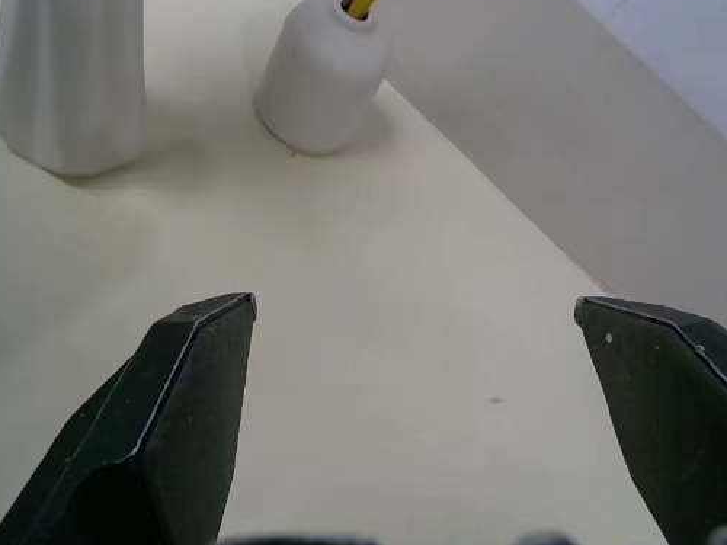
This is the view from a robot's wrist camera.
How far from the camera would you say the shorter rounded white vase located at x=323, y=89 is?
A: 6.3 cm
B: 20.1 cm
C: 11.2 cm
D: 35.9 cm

D: 35.9 cm

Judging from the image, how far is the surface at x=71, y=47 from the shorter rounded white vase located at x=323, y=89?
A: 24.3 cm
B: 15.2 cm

B: 15.2 cm

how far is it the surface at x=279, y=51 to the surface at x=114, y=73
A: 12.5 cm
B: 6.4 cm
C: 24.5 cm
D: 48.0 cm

A: 12.5 cm

